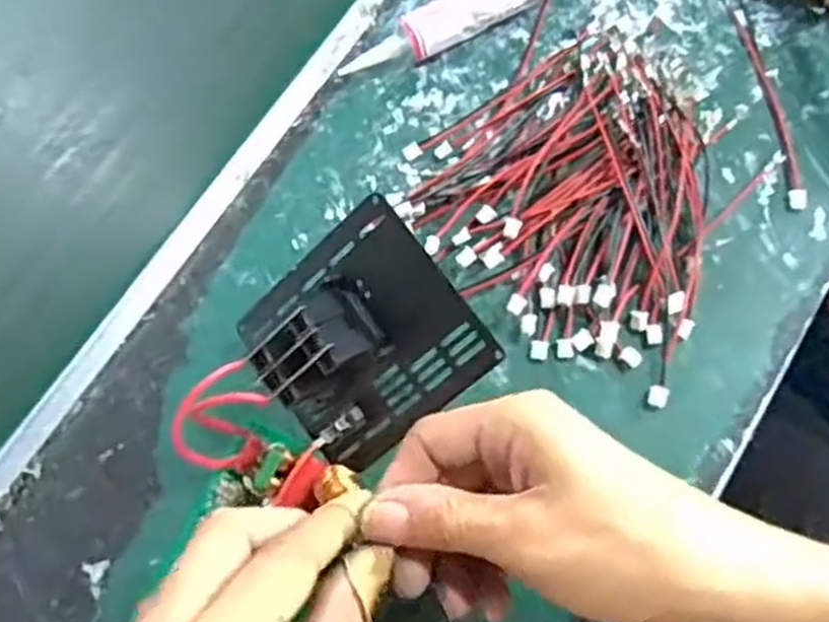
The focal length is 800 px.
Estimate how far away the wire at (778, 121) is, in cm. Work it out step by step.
Endpoints: (742, 8), (801, 210)
Physical size ~ 10.7 cm
Size in the image = sqrt((801 - 742)**2 + (210 - 8)**2) = 210 px
Distance from the camera = focal length * physical size / size in the image = 800 * 10.7 / 210 = 40.8 cm
